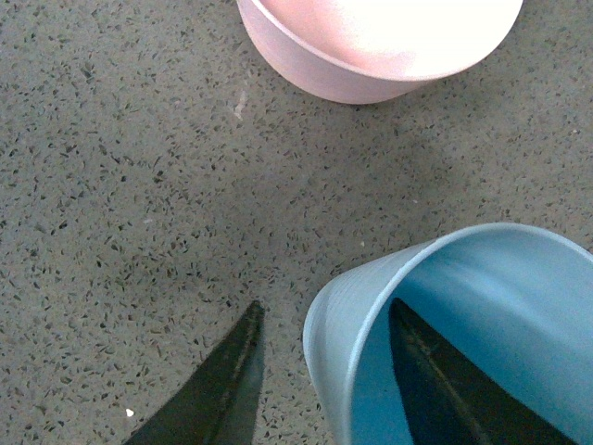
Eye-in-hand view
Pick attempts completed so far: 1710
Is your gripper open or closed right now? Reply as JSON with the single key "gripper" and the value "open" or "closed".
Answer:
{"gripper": "open"}
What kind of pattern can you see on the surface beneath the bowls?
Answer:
Small dark speckles
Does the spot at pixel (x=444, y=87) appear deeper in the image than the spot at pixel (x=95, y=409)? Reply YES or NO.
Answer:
YES
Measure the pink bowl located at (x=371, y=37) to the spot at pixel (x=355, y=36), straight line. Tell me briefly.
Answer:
Estimated: 8 mm.
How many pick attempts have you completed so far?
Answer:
1710 pick attempts
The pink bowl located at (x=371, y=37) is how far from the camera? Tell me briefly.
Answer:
174 mm.
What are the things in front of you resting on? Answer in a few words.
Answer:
A flat grey surface
